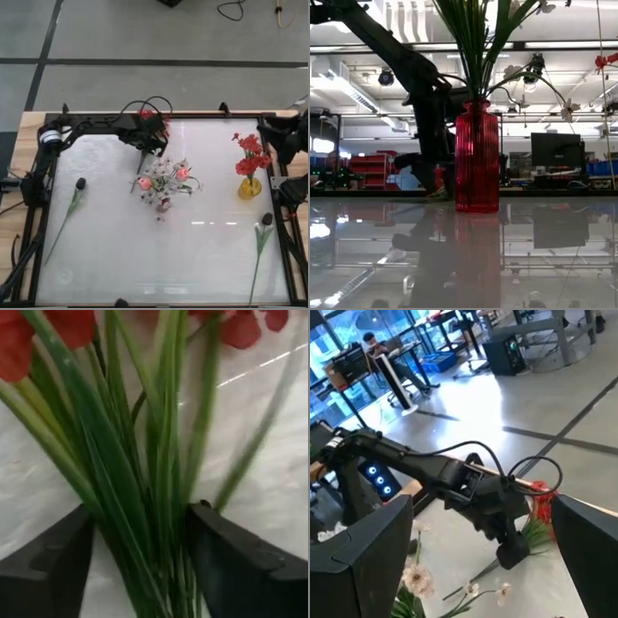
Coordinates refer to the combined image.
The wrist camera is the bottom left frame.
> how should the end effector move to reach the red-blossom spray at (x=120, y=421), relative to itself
0.8 cm left; 3.7 cm up; 0.1 cm back
